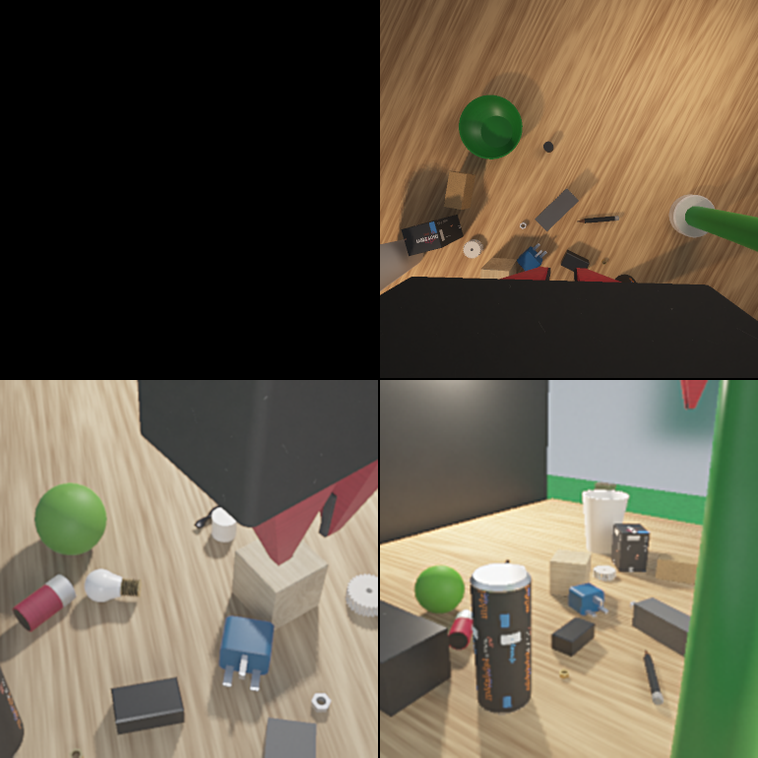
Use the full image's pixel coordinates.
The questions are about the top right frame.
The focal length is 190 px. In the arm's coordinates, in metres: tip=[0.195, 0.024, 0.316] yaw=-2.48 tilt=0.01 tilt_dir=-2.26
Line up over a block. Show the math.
Block: at (556, 210)
Going straight down, the gripper lands at: (565, 213)
Offset right in the image ~ -0.017 m
Offset up in the image ~ 0.013 m
Image right, in the arm's axes = (cos(yaw), sin(yaw)) = (cos(-2.48), sin(-2.48)) = (-0.789, -0.614)
Image up, in the arm's axes = (-sin(yaw), cos(yaw)) = (0.614, -0.789)
Move = offset right * image right + offset up * image up = -0.017 * (-0.789, -0.614) + 0.013 * (0.614, -0.789) = (0.021, 0.000) m
Goal = tip + move = (0.195, 0.024) + (0.021, 0.000) = (0.216, 0.024) m
Distance to move = sqrt(0.021**2 + 0.000**2) = 0.021 m
Lined up to begin with (within 0.02 m)? 0.021 >= 0.02, so no
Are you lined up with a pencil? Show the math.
Pencil: at (599, 219)
Going straight down, the gripper lands at: (565, 213)
Offset right in the image ~ 0.075 m
Offset up in the image ~ -0.010 m
Image right, in the arm's axes = (cos(yaw), sin(yaw)) = (cos(-2.48), sin(-2.48)) = (-0.789, -0.614)
Image up, in the arm's axes = (-sin(yaw), cos(yaw)) = (0.614, -0.789)
Move = offset right * image right + offset up * image up = 0.075 * (-0.789, -0.614) + (-0.010) * (0.614, -0.789) = (-0.065, -0.038) m
Goal = tip + move = (0.195, 0.024) + (-0.065, -0.038) = (0.130, -0.014) m
Distance to move = sqrt((-0.065)**2 + (-0.038)**2) = 0.075 m
Lined up (within 0.02 m)? 0.075 >= 0.02, so no
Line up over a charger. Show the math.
Charger: at (530, 258)
Going straight down, the gripper lands at: (565, 213)
Offset right in the image ~ -0.068 m
Offset up in the image ~ -0.087 m
Image right, in the arm's axes = (cos(yaw), sin(yaw)) = (cos(-2.48), sin(-2.48)) = (-0.789, -0.614)
Image up, in the arm's axes = (-sin(yaw), cos(yaw)) = (0.614, -0.789)
Move = offset right * image right + offset up * image up = -0.068 * (-0.789, -0.614) + (-0.087) * (0.614, -0.789) = (0.000, 0.110) m
Goal = tip + move = (0.195, 0.024) + (0.000, 0.110) = (0.195, 0.134) m
Distance to move = sqrt(0.000**2 + 0.110**2) = 0.110 m
Lined up to begin with (within 0.02 m)? 0.110 >= 0.02, so no
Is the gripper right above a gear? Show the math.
Gear: at (473, 248)
Going straight down, the gripper lands at: (565, 213)
Offset right in the image ~ -0.196 m
Offset up in the image ~ -0.076 m
Image right, in the arm's axes = (cos(yaw), sin(yaw)) = (cos(-2.48), sin(-2.48)) = (-0.789, -0.614)
Image up, in the arm's axes = (-sin(yaw), cos(yaw)) = (0.614, -0.789)
Move = offset right * image right + offset up * image up = -0.196 * (-0.789, -0.614) + (-0.076) * (0.614, -0.789) = (0.108, 0.180) m
Goal = tip + move = (0.195, 0.024) + (0.108, 0.180) = (0.303, 0.204) m
Distance to move = sqrt(0.108**2 + 0.180**2) = 0.210 m
Lined up (within 0.02 m)? 0.210 >= 0.02, so no
